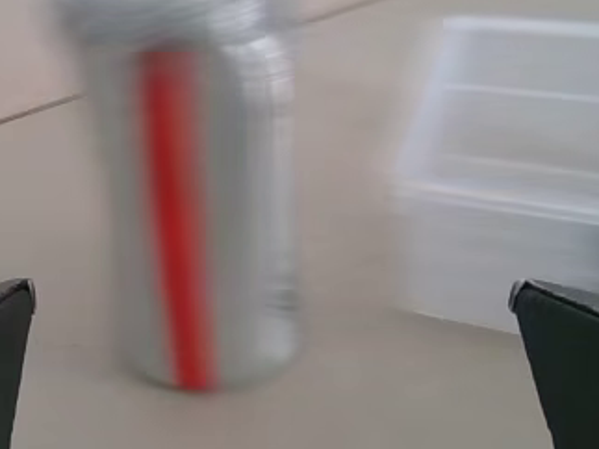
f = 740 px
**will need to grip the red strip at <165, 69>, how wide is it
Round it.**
1 cm, roughly.

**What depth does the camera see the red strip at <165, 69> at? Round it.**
That's 14 cm.

